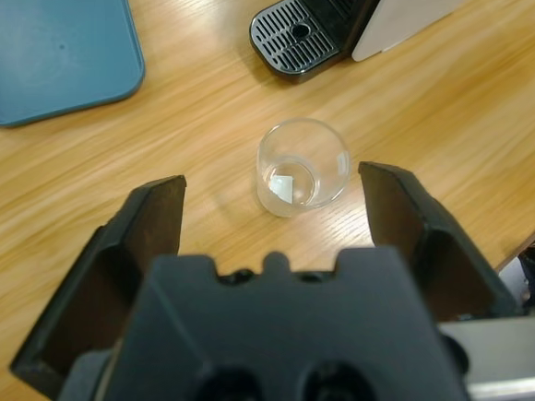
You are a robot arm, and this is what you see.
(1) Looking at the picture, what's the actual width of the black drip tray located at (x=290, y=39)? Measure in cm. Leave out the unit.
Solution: 7
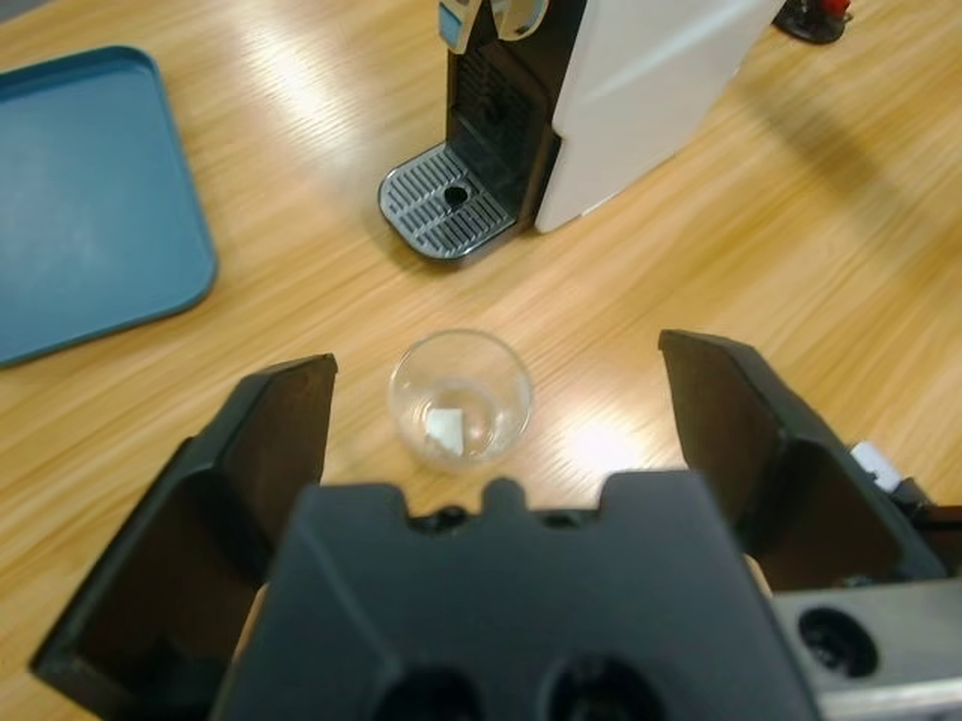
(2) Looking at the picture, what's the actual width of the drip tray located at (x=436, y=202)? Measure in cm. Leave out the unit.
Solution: 8
